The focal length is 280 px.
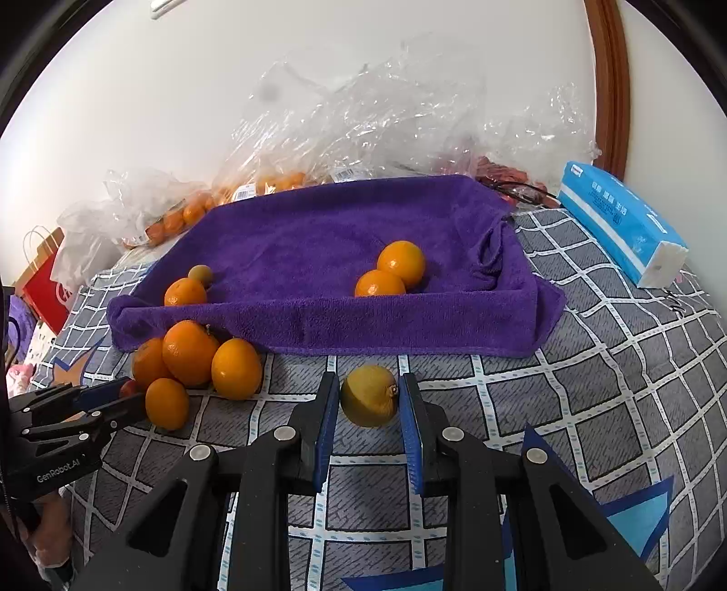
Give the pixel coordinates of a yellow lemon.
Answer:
(369, 396)

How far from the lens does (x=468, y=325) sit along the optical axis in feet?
0.472

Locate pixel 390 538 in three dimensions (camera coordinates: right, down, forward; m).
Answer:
(0.009, 0.096, 0.089)

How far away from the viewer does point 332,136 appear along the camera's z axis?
0.327 metres

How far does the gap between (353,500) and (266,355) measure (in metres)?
0.106

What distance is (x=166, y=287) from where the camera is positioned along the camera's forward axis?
0.229 m

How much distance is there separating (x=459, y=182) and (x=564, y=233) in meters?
0.126

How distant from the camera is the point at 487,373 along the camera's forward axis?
0.466 feet

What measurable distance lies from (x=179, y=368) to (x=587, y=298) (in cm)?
28.5

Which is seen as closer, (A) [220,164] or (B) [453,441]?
(B) [453,441]

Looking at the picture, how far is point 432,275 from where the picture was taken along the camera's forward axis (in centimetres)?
20.1

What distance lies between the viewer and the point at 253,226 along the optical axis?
0.311 m

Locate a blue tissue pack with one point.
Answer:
(623, 223)

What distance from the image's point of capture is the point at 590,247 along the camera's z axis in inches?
7.71

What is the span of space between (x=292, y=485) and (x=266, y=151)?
41.8cm

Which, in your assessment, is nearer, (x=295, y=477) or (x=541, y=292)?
(x=295, y=477)

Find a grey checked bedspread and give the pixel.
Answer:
(614, 364)

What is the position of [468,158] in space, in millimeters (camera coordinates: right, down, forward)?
(117, -177, 280)

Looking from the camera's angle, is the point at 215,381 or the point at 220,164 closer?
the point at 215,381

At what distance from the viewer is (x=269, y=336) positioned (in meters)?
0.163
